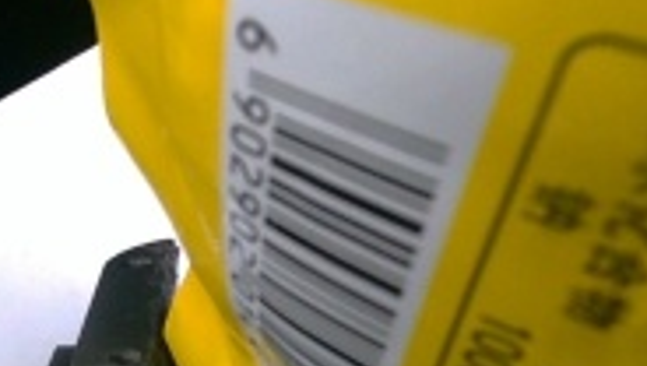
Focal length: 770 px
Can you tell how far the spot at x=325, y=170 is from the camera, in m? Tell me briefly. In this image, the depth of the spot at x=325, y=170 is roughly 0.050 m.
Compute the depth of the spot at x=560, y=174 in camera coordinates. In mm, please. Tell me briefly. The spot at x=560, y=174 lies at roughly 43 mm from the camera.
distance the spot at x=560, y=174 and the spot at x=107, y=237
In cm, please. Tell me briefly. Going straight from the spot at x=560, y=174 to the spot at x=107, y=237 covers 28.2 cm.
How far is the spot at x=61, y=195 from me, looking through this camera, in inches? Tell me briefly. The spot at x=61, y=195 has a depth from the camera of 13.0 in.
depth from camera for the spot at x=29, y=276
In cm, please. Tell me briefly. Seen from the camera, the spot at x=29, y=276 lies at a depth of 30.0 cm.
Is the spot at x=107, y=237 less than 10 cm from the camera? no
